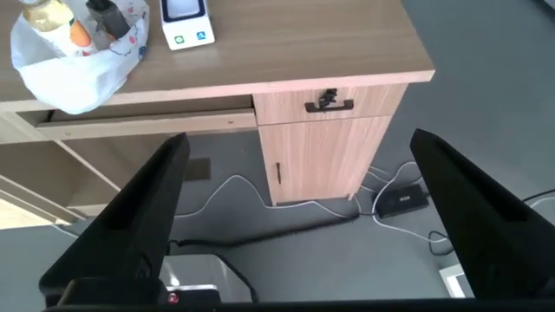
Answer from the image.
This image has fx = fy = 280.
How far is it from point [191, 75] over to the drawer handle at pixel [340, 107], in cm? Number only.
31.4
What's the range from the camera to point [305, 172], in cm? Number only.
87.1
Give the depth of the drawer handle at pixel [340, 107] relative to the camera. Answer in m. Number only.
0.604
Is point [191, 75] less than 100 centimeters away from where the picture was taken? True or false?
true
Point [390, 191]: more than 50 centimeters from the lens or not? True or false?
true
